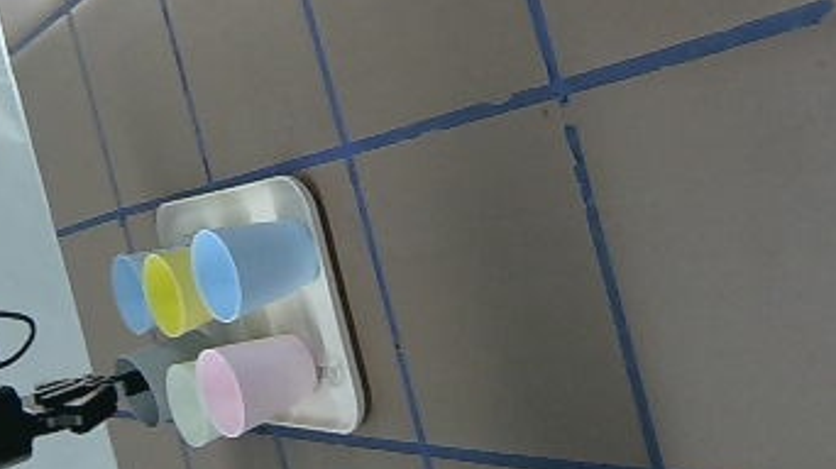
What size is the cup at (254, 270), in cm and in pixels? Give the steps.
Real size ≈ 10.3 cm
Opposite edges: (197, 278), (318, 262)
Apparent size = sqrt((318 - 197)^2 + (278 - 262)^2) = 122 px
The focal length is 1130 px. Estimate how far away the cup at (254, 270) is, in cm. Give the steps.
Depth = focal length * real size / apparent size = 1130 * 10.3 / 122 = 95.4 cm
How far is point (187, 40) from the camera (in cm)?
105.0
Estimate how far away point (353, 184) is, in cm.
87.6
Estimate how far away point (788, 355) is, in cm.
58.0
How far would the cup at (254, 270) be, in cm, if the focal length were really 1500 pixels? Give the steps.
Depth = focal length * real size / apparent size = 1500 * 10.3 / 122 = 126.6 cm
